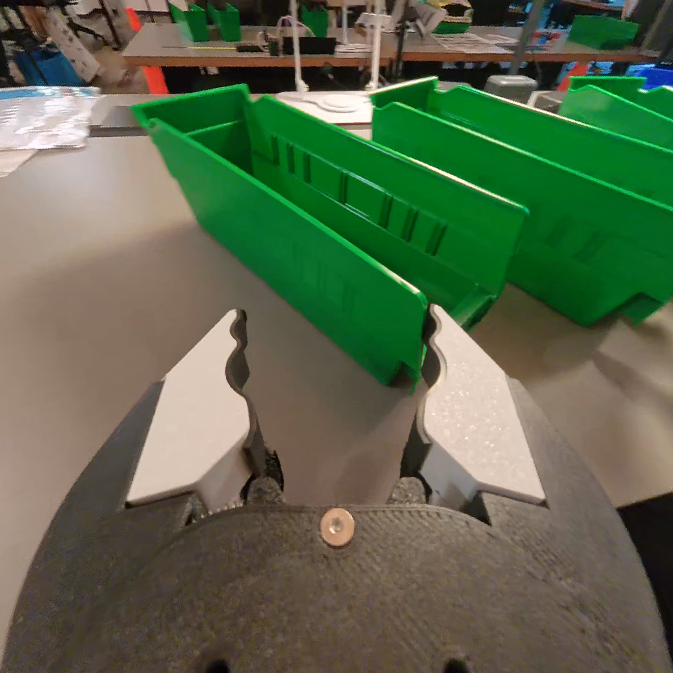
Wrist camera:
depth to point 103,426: 0.18 metres
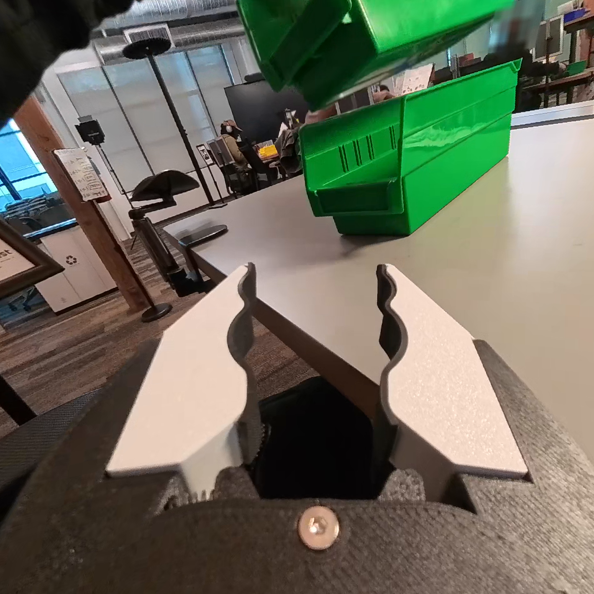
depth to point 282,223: 0.45 metres
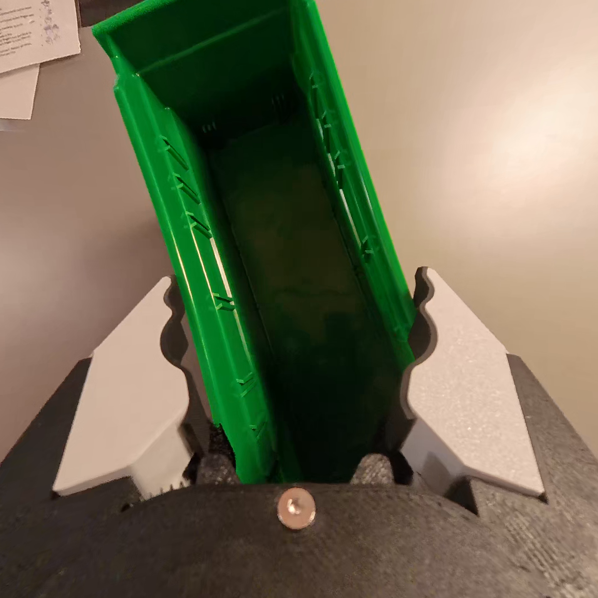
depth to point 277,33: 0.17 metres
